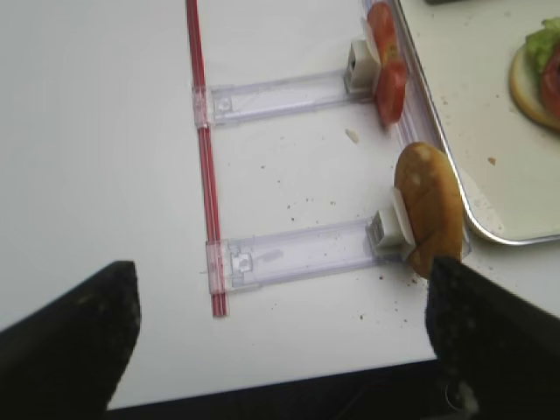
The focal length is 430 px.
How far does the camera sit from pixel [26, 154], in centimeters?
36.5 centimeters.
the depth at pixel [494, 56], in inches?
14.8 inches.
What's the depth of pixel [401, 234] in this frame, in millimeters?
276 millimeters.
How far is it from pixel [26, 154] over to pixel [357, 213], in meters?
0.280 meters.
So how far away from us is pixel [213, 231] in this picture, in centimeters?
33.1 centimeters.
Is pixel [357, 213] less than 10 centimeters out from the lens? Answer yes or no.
No.
